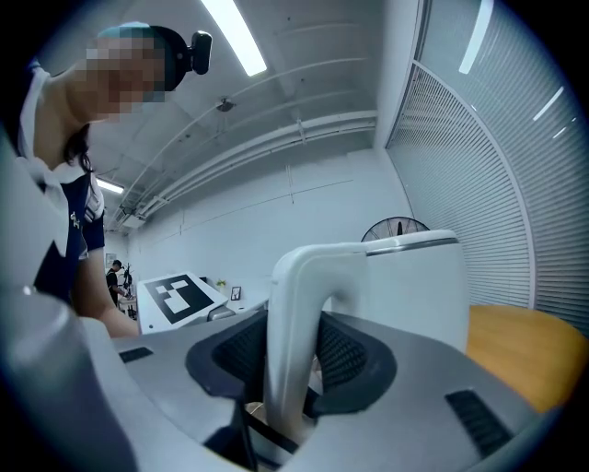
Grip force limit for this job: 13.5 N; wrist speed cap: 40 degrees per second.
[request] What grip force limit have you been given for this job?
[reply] 13.5 N
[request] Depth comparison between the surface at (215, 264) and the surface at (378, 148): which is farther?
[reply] the surface at (215, 264)
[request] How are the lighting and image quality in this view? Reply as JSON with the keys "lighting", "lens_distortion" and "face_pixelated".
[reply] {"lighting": "bright overhead strip lights", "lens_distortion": "strong fisheye with dark corners", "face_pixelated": true}
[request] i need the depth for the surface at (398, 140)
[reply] 1.11 m
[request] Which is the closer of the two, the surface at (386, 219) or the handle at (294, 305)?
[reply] the handle at (294, 305)
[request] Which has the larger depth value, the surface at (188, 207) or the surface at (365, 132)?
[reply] the surface at (188, 207)
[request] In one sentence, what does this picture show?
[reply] A fisheye view from a gripper shows its dark, ribbed jaws around the handle of a white object, with a person wearing a head-mounted device on the left of a white-walled room.
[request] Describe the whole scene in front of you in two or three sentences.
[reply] Your dark gripper jaws are around the curved white handle of a larger white object, next to a yellow-orange surface on the right. A person with a blurred face and a head-mounted device stands on the left, near a panel with a black-and-white square marker. Behind them are white walls, ceiling pipes, strip lights, a round fan and glass panels with blinds, with another person far off in the background.
